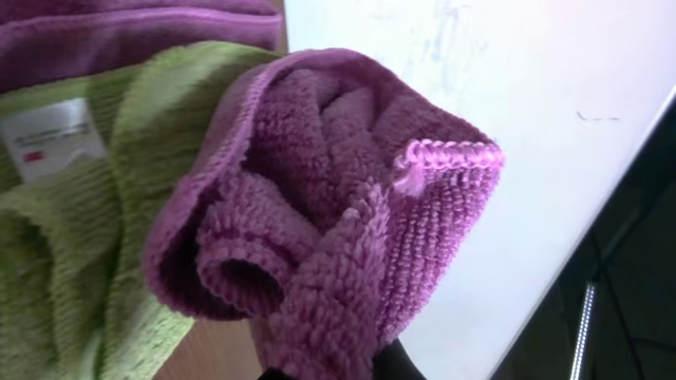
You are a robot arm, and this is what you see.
the spot at pixel (485,356) distance from viewpoint ... 25.0 inches
nearest to cam (the spot at pixel (632,217)|the spot at pixel (486,225)) ... the spot at pixel (486,225)
line length the spot at pixel (102,196) to the spot at pixel (485,356) ... 27.8 inches
more distant: the spot at pixel (557,346) or the spot at pixel (102,196) ... the spot at pixel (557,346)
extra camera distance the spot at pixel (651,231) compared to the spot at pixel (414,26) ... 83.8 inches
est. distance the spot at pixel (486,225) to the spot at pixel (632,217) ... 113.6 inches
